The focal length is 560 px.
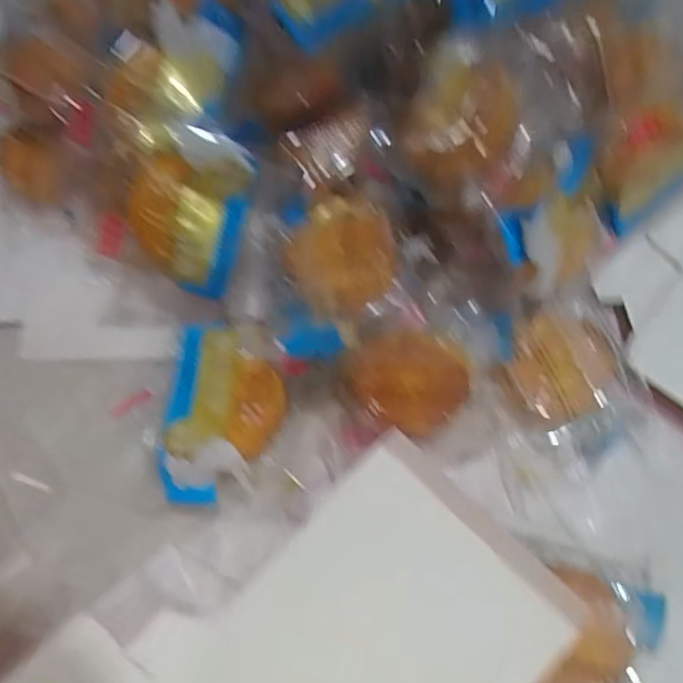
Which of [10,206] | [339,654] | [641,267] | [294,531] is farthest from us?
[10,206]

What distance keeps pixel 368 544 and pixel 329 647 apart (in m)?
0.05

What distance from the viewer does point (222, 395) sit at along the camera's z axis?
319 mm

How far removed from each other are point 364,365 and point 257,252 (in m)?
0.11

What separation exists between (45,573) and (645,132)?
0.42 m

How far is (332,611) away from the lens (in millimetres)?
292

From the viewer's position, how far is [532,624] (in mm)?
262

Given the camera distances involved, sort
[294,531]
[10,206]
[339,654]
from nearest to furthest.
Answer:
1. [339,654]
2. [294,531]
3. [10,206]

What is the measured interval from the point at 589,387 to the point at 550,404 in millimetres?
22

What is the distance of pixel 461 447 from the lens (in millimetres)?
327

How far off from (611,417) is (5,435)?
0.36m

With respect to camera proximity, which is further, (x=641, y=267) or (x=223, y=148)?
(x=641, y=267)

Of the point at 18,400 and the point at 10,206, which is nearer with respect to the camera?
the point at 18,400

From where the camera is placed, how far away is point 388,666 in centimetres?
27.4

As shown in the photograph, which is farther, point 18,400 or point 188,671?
point 18,400

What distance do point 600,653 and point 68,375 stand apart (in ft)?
1.10

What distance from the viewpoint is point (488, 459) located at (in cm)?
32.3

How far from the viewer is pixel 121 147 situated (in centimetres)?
32.4

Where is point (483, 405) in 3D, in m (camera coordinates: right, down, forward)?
(0.082, 0.037, 0.322)

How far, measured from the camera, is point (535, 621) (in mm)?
262

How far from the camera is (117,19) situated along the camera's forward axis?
0.33 metres

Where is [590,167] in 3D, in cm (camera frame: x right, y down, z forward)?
(14.8, -10.3, 33.3)

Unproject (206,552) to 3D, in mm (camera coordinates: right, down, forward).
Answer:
(-77, 120, 318)
